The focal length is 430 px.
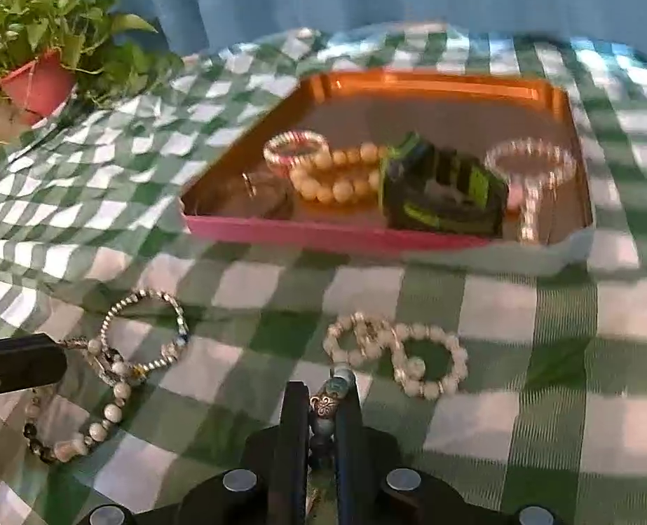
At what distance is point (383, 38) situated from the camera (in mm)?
551

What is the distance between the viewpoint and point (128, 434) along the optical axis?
0.163 meters

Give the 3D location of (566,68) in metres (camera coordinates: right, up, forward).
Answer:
(0.260, 0.212, 0.377)

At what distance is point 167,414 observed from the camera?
168 millimetres

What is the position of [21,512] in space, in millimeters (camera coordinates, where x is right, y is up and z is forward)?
(-138, -111, 135)

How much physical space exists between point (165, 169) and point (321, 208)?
0.170 metres

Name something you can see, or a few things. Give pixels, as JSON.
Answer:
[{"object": "blue-beaded bangle", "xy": [339, 385]}, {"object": "pearl bracelet", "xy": [397, 351]}]

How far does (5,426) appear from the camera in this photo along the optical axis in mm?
174

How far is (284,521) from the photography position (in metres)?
0.063

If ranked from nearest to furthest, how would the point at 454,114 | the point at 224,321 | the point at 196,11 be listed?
the point at 224,321
the point at 454,114
the point at 196,11

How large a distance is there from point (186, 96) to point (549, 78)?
0.435 meters

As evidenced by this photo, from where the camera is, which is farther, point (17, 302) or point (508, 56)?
point (508, 56)

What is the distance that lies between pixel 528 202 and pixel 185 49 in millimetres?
660

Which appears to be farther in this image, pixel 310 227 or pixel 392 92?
pixel 392 92

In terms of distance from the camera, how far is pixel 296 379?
0.170 m

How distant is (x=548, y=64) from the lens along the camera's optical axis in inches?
15.35

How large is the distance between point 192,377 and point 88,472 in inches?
2.59

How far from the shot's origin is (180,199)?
0.276 m
